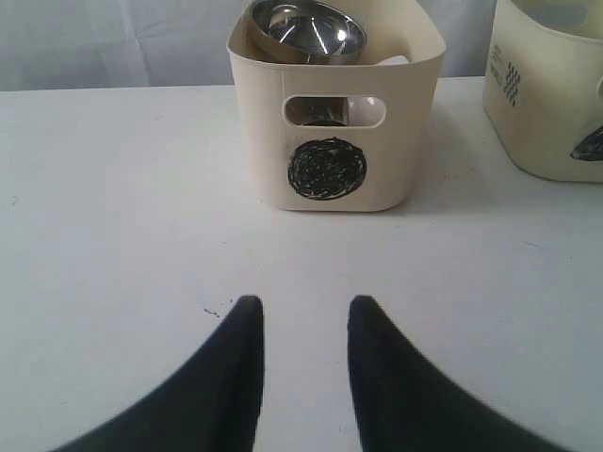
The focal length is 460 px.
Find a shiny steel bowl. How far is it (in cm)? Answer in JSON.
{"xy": [296, 32], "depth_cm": 47.9}
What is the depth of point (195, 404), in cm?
7.1
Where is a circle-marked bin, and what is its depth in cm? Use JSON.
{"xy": [356, 167], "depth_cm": 37.7}
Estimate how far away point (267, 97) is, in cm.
33.9
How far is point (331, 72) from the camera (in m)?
0.32
